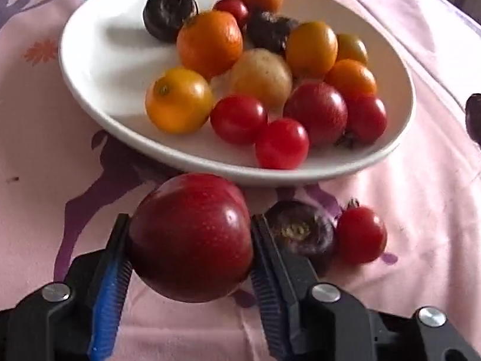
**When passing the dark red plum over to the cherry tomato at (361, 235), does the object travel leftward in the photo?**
no

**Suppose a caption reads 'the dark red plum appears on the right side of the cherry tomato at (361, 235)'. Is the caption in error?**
yes

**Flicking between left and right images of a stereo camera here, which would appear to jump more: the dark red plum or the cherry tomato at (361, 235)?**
the dark red plum

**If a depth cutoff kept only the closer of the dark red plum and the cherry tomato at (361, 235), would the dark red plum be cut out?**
no

